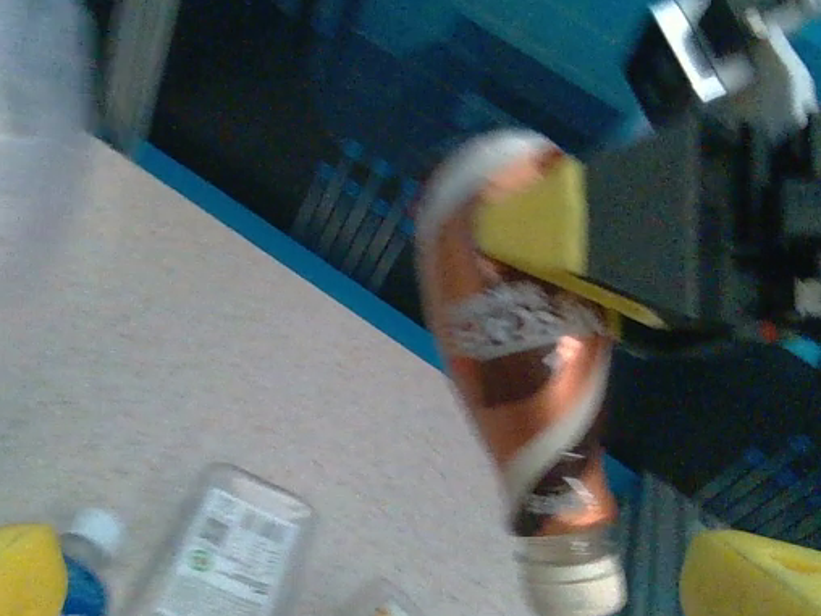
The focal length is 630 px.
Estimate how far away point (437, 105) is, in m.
0.609
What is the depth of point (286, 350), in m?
0.593
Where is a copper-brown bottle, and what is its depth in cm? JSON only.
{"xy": [526, 346], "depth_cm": 20.6}
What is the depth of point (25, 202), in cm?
15.6
